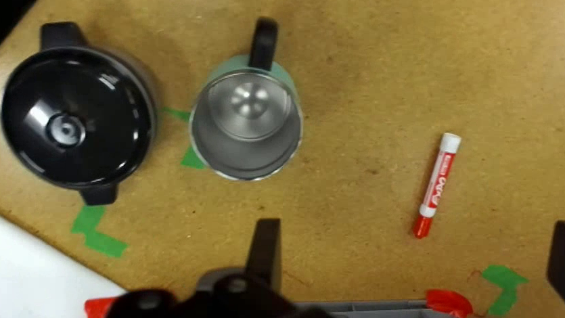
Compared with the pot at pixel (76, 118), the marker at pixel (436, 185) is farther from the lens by 92 mm.
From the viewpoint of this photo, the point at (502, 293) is 579 mm away.
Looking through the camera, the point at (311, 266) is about 561 mm away.
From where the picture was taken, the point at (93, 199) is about 470 mm away.
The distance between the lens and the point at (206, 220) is 540 mm.
